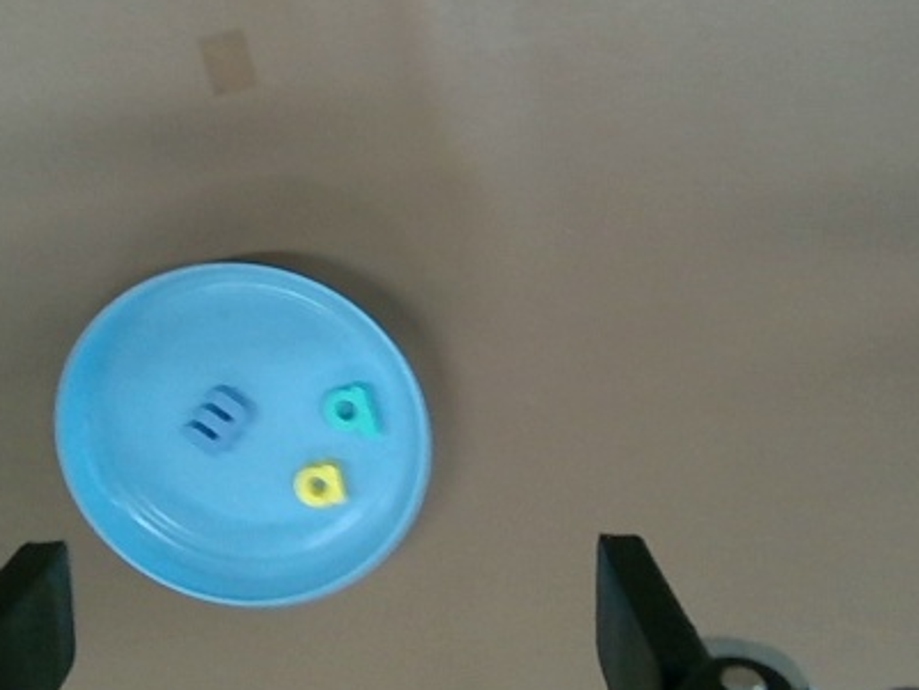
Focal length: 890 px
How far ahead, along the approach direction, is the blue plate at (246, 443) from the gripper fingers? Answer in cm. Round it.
32cm.
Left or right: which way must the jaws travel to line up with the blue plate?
Left.
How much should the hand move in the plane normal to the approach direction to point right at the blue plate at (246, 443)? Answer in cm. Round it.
Left: 7cm; down: 9cm.
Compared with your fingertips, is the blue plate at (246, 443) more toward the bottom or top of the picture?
Top.
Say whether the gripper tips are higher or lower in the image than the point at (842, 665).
Higher.
